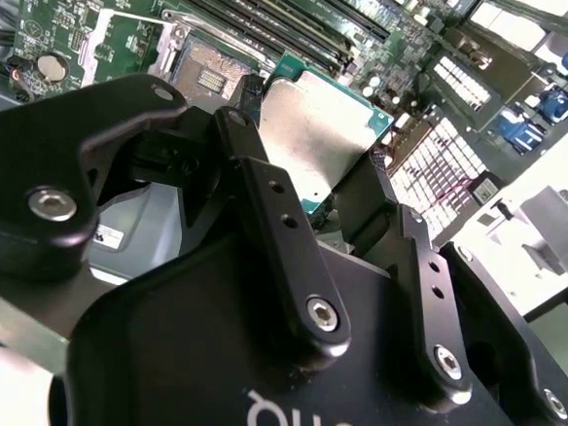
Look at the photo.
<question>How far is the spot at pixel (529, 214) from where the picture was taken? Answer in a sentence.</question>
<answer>The spot at pixel (529, 214) sits about 13.1 inches away.</answer>
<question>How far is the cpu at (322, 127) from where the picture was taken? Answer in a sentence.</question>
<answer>The cpu at (322, 127) sits about 5.7 inches away.</answer>
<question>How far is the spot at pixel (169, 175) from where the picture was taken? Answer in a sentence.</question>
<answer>The spot at pixel (169, 175) sits about 4.3 inches away.</answer>
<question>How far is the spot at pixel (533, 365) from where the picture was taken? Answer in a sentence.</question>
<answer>The spot at pixel (533, 365) sits about 3.8 inches away.</answer>
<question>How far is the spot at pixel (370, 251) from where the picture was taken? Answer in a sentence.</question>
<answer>The spot at pixel (370, 251) sits about 5.0 inches away.</answer>
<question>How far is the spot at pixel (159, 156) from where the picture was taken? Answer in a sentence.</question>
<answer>The spot at pixel (159, 156) sits about 4.2 inches away.</answer>
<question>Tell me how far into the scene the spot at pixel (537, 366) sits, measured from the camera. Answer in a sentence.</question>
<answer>The spot at pixel (537, 366) sits about 3.8 inches away.</answer>
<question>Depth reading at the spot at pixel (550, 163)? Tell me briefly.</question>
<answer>7.3 inches.</answer>
